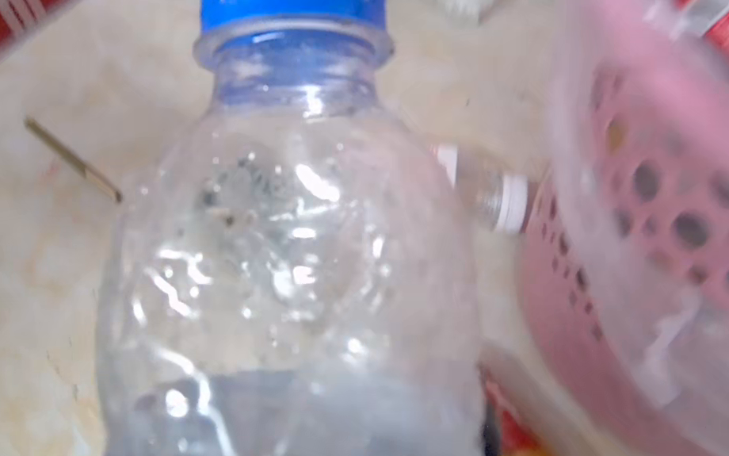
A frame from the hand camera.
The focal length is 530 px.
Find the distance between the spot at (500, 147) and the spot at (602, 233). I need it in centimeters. Approximately 26.2 centimeters.
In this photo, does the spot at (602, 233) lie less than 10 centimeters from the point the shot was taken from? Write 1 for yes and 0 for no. 0
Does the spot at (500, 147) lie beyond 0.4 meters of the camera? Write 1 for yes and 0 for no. 1
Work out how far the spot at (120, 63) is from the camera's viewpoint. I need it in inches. Close to 20.2 inches.
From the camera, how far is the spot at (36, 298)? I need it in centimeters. 39.2 centimeters.
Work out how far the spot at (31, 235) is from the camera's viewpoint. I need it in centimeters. 41.7 centimeters, roughly.
